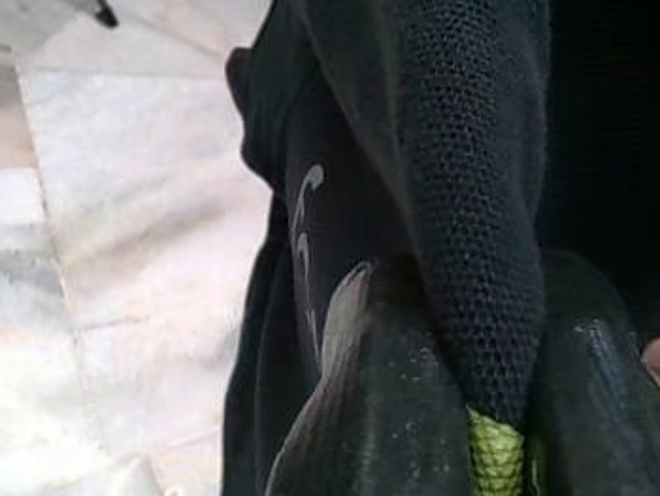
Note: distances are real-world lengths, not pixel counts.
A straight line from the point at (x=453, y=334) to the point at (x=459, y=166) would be 16mm long.
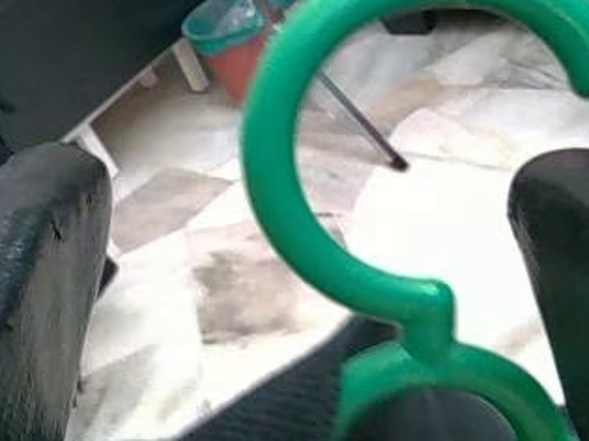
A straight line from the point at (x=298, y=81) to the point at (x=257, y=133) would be 9mm long.
